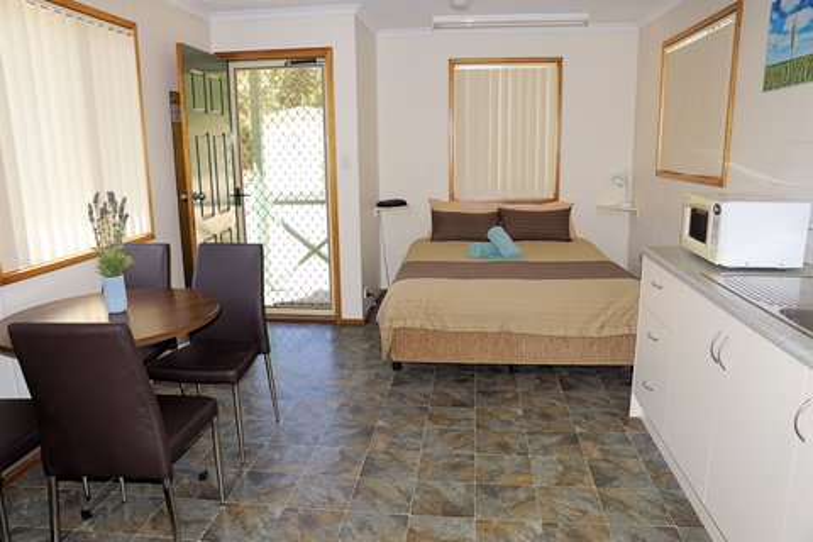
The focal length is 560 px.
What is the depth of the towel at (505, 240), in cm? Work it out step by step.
Edges: (490, 228), (515, 258)
Actual size ≈ 30.2 cm
Size in pixels = √((515 - 490)² + (258 - 228)²) = 39 px
Distance from the camera = focal length · actual size / size in pixels = 560 · 30.2 / 39 = 433.6 cm
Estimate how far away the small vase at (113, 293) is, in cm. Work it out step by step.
Edges: (112, 276), (118, 314)
Actual size ≈ 16.2 cm
Size in pixels = √((118 - 112)² + (314 - 276)²) = 38 px
Distance from the camera = focal length · actual size / size in pixels = 560 · 16.2 / 38 = 238.7 cm
